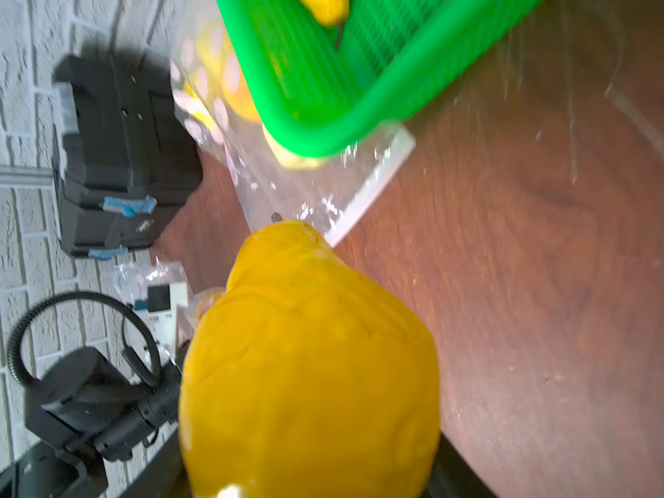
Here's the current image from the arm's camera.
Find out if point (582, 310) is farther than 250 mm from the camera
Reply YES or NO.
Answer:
NO
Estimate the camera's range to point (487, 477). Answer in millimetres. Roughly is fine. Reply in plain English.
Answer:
Around 213 mm.
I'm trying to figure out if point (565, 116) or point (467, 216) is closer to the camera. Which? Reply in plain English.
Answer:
Point (565, 116) is closer.
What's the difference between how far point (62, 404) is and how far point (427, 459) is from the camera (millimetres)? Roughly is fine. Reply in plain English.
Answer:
Something like 170 mm.
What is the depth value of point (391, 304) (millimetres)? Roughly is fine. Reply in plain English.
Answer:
Approximately 71 mm.
